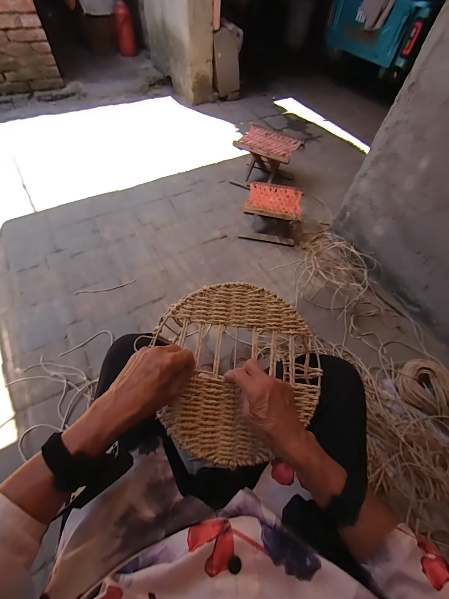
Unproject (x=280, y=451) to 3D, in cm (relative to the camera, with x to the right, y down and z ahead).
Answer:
(7.0, 18.9, 32.2)

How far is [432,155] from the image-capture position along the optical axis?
33.57 inches

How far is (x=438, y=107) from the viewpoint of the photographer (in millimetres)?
786

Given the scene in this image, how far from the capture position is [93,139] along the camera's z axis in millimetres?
1896

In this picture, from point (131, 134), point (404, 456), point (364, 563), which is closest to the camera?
point (364, 563)

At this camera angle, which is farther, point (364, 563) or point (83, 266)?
point (83, 266)

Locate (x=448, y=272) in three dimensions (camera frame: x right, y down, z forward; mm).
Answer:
(835, -101, 963)

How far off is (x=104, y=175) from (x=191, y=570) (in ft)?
6.479

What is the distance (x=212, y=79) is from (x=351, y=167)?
4.623 feet

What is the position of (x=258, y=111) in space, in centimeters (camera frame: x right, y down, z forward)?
(29.8, -164.1, 226.2)

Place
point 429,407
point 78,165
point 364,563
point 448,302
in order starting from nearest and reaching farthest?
point 364,563 → point 429,407 → point 448,302 → point 78,165

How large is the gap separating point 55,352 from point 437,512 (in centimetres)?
133.9

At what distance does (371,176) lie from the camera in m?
1.044

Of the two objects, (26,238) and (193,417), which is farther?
(26,238)

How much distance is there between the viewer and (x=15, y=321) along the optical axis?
39.96 inches

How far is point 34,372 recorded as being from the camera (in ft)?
2.932

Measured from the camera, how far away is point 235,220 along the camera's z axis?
1407mm

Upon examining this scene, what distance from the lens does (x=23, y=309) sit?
104.7 centimetres

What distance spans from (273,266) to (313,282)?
0.203 m

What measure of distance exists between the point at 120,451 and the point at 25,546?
0.362 ft

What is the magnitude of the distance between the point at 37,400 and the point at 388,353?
130.4 centimetres

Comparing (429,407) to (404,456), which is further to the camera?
(429,407)

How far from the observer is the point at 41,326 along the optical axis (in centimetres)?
101.4
